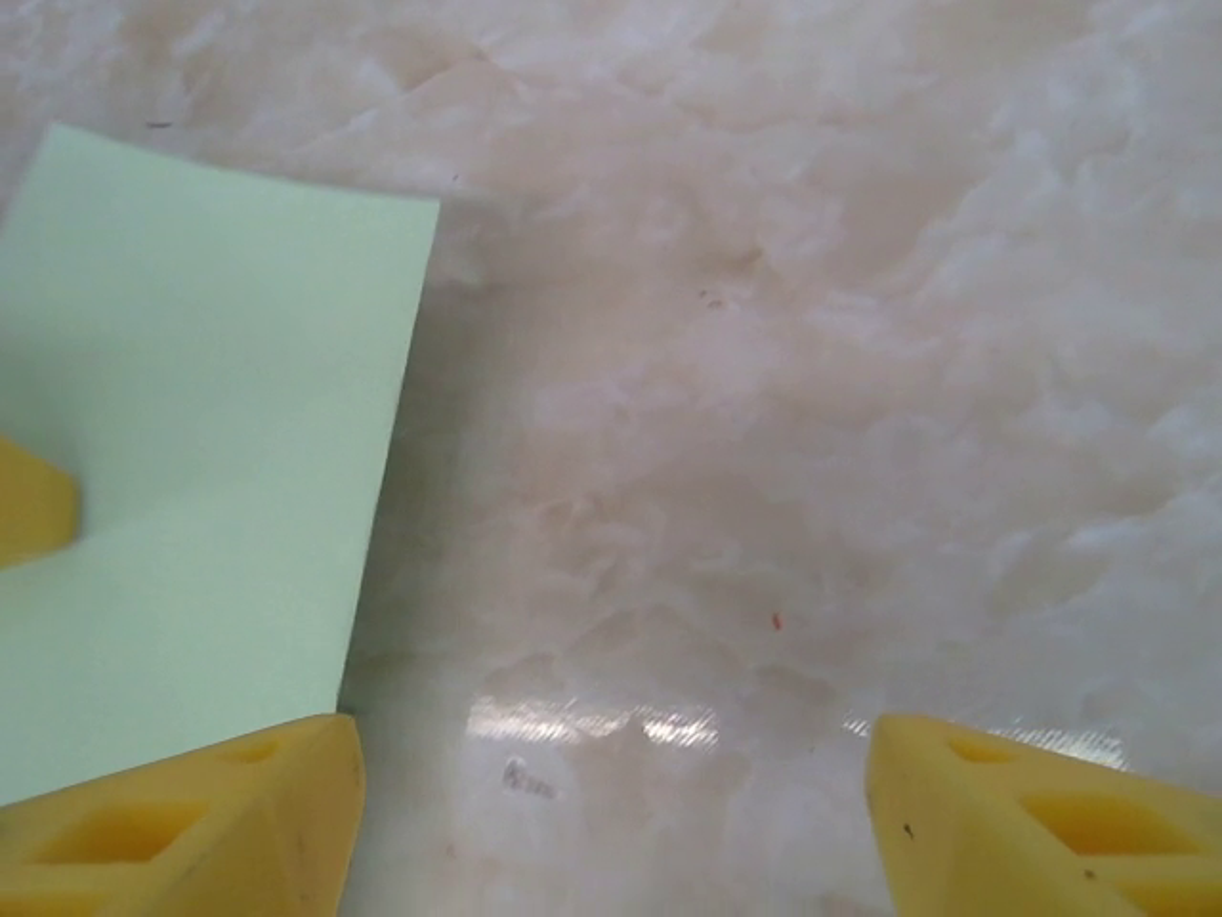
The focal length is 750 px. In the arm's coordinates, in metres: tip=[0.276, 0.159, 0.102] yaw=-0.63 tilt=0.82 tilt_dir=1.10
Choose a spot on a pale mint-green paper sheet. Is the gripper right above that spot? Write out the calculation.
Pale mint-green paper sheet: pixel (205, 323)
Where the gripper would land: (681, 749)
Error right in the picture ~ -0.094 m
Error up in the picture ~ 0.087 m
Picture right, in the arm's axes = (cos(yaw), sin(yaw)) = (cos(-0.63), sin(-0.63)) = (0.808, -0.589)
Picture up, in the arm's axes = (-sin(yaw), cos(yaw)) = (0.589, 0.808)
Move = error right * picture right + error up * picture up = -0.094 * (0.808, -0.589) + 0.087 * (0.589, 0.808) = (-0.025, 0.126) m
Goal = tip + move = (0.276, 0.159) + (-0.025, 0.126) = (0.251, 0.285) m
Length of the move = sqrt((-0.025)**2 + 0.126**2) = 0.128 m
Lined up (within 0.02 m)? 0.128 >= 0.02, so no
